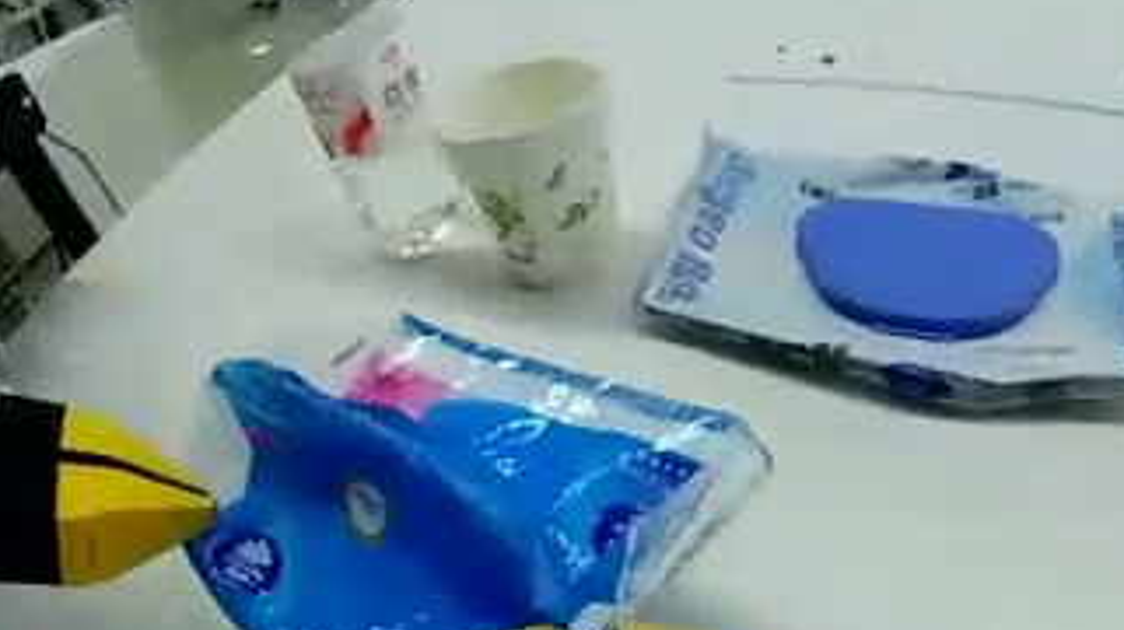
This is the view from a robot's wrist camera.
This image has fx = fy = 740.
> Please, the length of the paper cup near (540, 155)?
Estimated 9.7 cm.
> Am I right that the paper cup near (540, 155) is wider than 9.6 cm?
Nope
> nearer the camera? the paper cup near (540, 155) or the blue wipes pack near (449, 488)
That's the blue wipes pack.
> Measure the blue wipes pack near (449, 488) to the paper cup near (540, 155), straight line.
My estimate is 15.7 cm.
